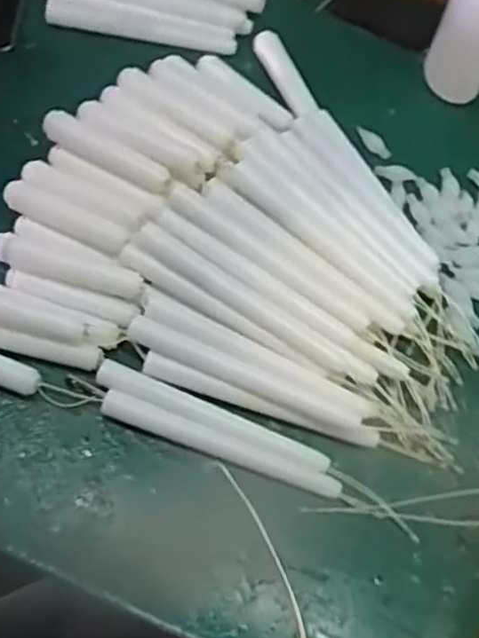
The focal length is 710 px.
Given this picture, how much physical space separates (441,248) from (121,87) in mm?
252

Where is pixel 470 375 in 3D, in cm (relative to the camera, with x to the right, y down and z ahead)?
(15.3, 3.8, 47.6)

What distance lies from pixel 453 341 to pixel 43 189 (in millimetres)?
295

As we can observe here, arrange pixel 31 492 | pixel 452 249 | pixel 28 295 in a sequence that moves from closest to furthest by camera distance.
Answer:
pixel 31 492 → pixel 28 295 → pixel 452 249

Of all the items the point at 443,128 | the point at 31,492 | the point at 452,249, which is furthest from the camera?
the point at 443,128

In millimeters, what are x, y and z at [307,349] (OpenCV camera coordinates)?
(43, 20, 450)

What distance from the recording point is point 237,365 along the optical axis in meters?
0.448

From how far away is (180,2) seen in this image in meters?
0.632

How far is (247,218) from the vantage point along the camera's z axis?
0.485 metres

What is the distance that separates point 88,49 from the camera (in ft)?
2.001

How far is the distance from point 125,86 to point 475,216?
0.268 metres

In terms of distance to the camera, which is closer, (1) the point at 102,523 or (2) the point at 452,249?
(1) the point at 102,523

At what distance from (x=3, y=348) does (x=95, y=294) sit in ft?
0.225

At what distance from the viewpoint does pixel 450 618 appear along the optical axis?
1.306ft

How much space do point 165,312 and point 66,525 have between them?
146mm

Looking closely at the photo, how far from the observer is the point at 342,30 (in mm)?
641

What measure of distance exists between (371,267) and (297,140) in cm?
11.8

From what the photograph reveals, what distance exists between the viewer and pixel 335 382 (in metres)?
0.444

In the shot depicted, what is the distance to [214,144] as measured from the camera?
1.671 ft

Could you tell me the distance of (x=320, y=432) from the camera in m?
0.440

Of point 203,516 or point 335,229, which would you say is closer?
point 203,516

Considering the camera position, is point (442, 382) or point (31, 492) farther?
point (442, 382)

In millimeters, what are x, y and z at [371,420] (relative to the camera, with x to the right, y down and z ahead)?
(81, 63, 439)
